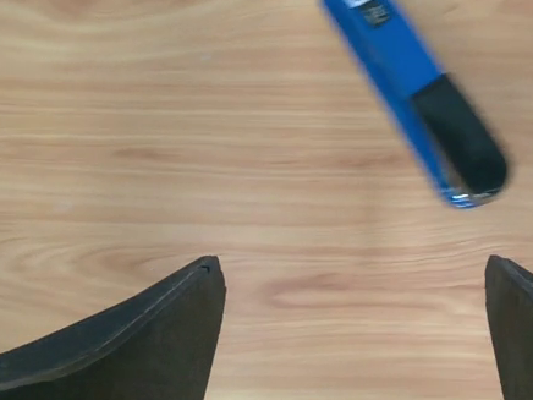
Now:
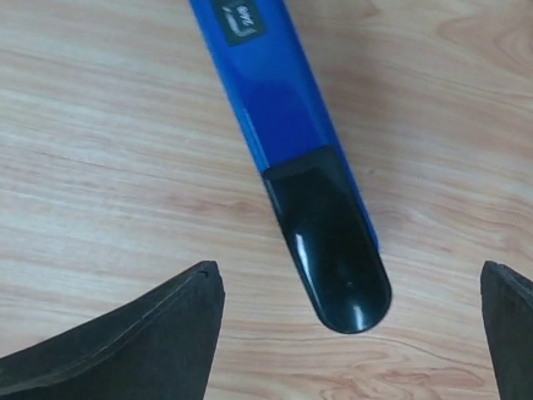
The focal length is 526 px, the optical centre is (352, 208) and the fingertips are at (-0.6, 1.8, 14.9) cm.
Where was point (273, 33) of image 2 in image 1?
[395, 17]
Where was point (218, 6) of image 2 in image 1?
[358, 11]
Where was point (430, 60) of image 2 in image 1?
[499, 29]
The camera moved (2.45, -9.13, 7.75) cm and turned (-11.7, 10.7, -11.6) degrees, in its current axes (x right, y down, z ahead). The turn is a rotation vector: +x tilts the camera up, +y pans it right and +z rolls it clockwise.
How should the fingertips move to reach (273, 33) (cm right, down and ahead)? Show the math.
In image 1: (395, 17)
Lens distortion: small
With the camera's turn undone = (395, 17) rotated by (11.7, -10.7, 11.6) degrees = (349, -110)
Shift in y = -110 − 33 = -143 px
Pixels from centre = -110 − 208 = -318 px
Depth = (focal length × move down − pixels from centre × move ahead) ÷ shift = (526 × (-9.13) − (-318) × 7.75) ÷ (-143) = (-4802.38 − (-2464.5)) ÷ (-143) = -2337.88 ÷ (-143) = 16.3 cm
Right of the camera = (x − centre x) × depth ÷ focal length = (273 − 352) × 16.3 ÷ 526 = -2.4 cm
Down from the camera = (y − centre y) × depth ÷ focal length = (33 − 208) × 16.3 ÷ 526 = -5.4 cm
From the fingertips = (right, down, depth) − fingertips = (-2.4, -5.4, 16.3) − (-0.6, 1.8, 14.9) = (-1.8, -7.2, 1.4) cm
Would closing now pinch that exact spot? no
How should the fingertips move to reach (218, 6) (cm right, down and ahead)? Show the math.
In image 1: (358, 11)
Lens distortion: small
With the camera's turn undone = (358, 11) rotated by (11.7, -10.7, 11.6) degrees = (311, -130)
Shift in y = -130 − 6 = -136 px
Pixels from centre = -130 − 208 = -338 px
Depth = (focal length × move down − pixels from centre × move ahead) ÷ shift = (526 × (-9.13) − (-338) × 7.75) ÷ (-136) = (-4802.38 − (-2619.5)) ÷ (-136) = -2182.88 ÷ (-136) = 16.1 cm
Right of the camera = (x − centre x) × depth ÷ focal length = (218 − 352) × 16.1 ÷ 526 = -4.1 cm
Down from the camera = (y − centre y) × depth ÷ focal length = (6 − 208) × 16.1 ÷ 526 = -6.2 cm
From the fingertips = (right, down, depth) − fingertips = (-4.1, -6.2, 16.1) − (-0.6, 1.8, 14.9) = (-3.5, -8.0, 1.2) cm
Would closing now pinch that exact spot? no
